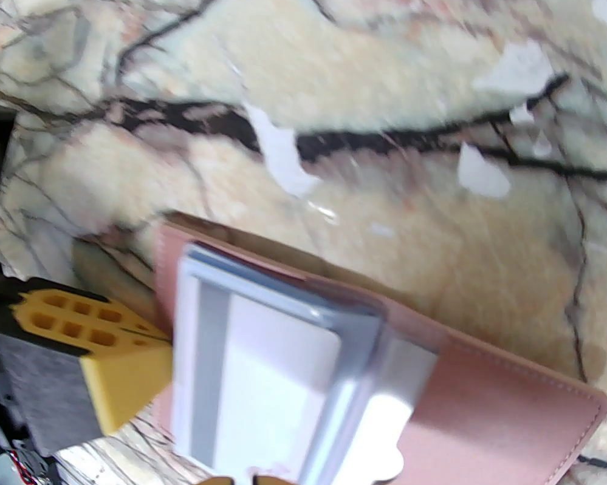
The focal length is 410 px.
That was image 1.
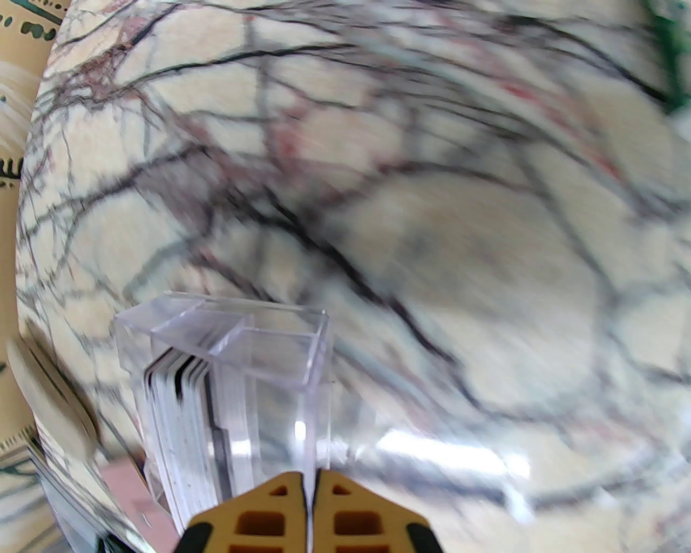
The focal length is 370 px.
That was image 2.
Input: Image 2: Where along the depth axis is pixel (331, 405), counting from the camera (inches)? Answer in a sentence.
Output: Relative to the camera, pixel (331, 405) sits at a depth of 6.6 inches.
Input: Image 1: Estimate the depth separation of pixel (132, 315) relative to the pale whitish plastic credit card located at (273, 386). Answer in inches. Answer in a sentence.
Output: The depth offset of pixel (132, 315) relative to the pale whitish plastic credit card located at (273, 386) is 1.1 inches.
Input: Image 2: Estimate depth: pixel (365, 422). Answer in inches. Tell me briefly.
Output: Pixel (365, 422) sits 6.4 inches from the camera.
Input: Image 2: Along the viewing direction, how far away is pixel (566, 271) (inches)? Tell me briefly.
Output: The z-distance from the camera to pixel (566, 271) is 4.7 inches.
